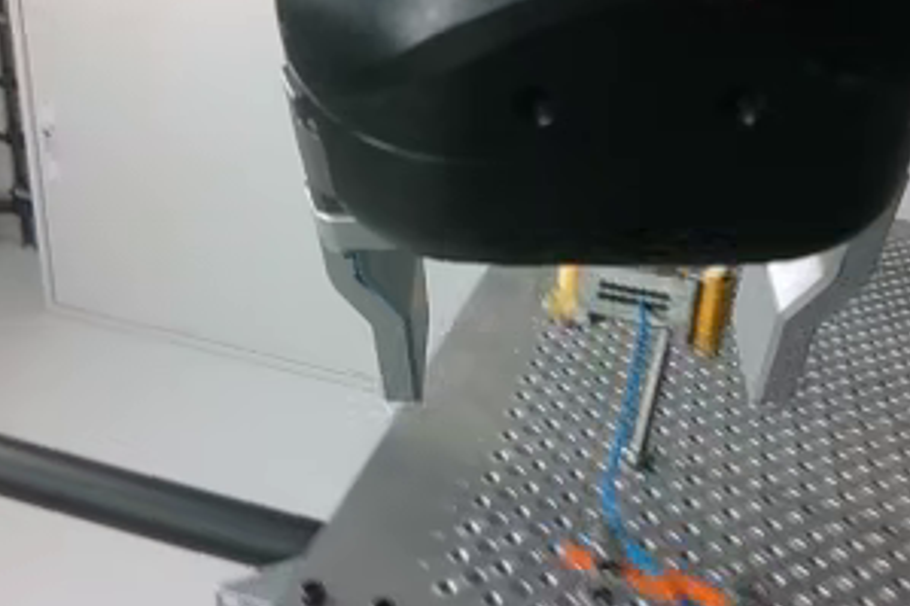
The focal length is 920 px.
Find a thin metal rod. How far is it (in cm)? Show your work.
Location: (162, 510)
Opposite edges: (75, 515), (89, 462)
Size in pixels = sqrt((89 - 75)**2 + (515 - 462)**2) = 55 px
True size ~ 2.6 cm
Depth = focal length * true size / size in pixels = 920 * 2.6 / 55 = 43.5 cm
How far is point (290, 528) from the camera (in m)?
0.456
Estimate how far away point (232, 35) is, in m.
1.484
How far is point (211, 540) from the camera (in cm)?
45.2
